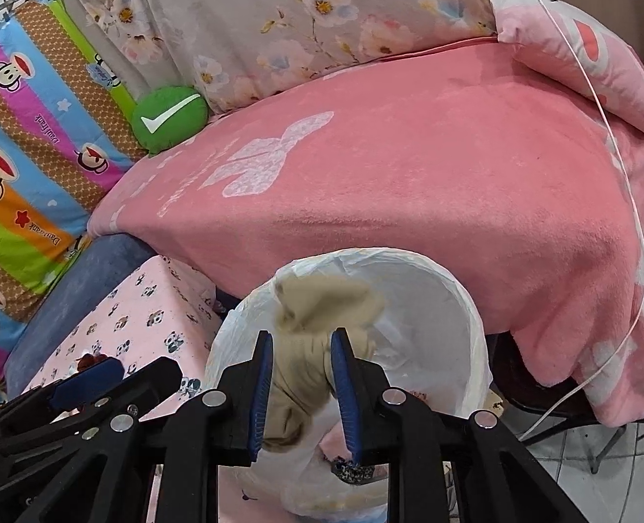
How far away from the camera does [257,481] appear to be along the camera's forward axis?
172 mm

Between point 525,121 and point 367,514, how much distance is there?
46.6 centimetres

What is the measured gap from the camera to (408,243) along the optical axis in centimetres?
31.0

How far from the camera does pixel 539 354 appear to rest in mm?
289

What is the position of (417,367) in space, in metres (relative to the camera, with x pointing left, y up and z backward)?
(-0.133, -0.144, -0.386)

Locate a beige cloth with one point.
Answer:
(323, 306)

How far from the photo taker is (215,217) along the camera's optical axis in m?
0.460

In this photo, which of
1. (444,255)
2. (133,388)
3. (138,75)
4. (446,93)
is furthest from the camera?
(138,75)

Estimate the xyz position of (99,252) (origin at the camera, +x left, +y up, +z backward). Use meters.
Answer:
(0.730, 0.036, -0.811)

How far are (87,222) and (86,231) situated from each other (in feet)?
0.127

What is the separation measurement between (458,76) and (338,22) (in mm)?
452

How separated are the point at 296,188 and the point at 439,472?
0.378 meters

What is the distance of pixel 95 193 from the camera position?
0.954 metres

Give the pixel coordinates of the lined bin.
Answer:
(460,291)

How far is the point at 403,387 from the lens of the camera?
383mm

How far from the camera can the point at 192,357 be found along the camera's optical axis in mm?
314

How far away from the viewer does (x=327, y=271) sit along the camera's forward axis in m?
0.317

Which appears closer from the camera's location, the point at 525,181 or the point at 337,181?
the point at 525,181

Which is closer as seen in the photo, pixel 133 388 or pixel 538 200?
pixel 133 388
